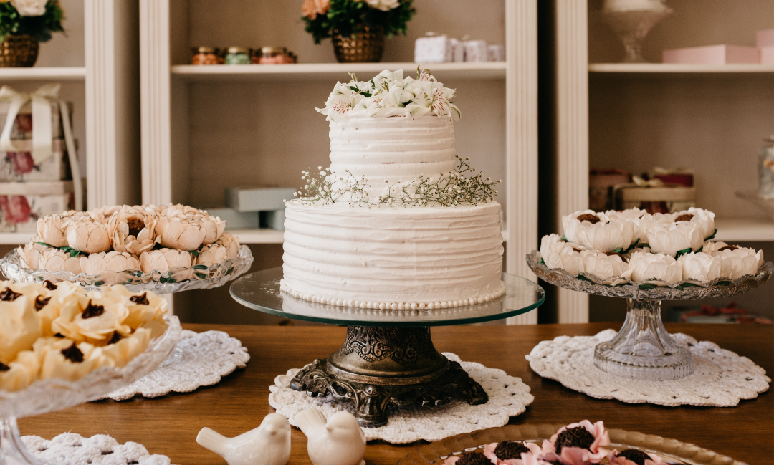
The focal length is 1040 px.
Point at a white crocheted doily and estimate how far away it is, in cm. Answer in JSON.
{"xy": [422, 417], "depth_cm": 103.8}
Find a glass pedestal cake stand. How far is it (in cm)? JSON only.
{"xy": [386, 347], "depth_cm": 107.9}
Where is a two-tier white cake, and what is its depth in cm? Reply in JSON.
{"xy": [393, 205], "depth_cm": 108.6}
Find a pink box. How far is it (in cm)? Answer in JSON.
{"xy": [713, 55], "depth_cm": 187.0}
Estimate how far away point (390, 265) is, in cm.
106.4
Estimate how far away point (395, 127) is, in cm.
110.2
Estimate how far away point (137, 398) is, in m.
1.083
